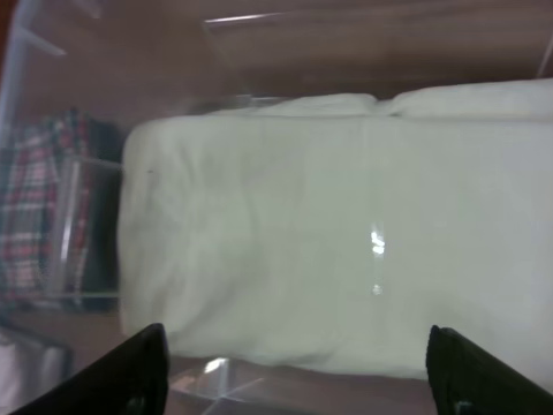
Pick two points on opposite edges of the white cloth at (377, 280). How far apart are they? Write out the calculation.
Actual size ≈ 14.9 cm
Edges: (375, 373), (382, 117)
Apparent size = sqrt((382 - 375)^2 + (373 - 117)^2) = 256 px
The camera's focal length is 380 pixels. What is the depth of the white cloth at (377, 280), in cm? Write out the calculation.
Depth = focal length * actual size / apparent size = 380 * 14.9 / 256 = 22.1 cm
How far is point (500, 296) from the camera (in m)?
0.20
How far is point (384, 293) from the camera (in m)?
0.21
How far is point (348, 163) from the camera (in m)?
0.23
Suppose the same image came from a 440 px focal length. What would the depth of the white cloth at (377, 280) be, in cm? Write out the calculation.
Depth = focal length * actual size / apparent size = 440 * 14.9 / 256 = 25.6 cm
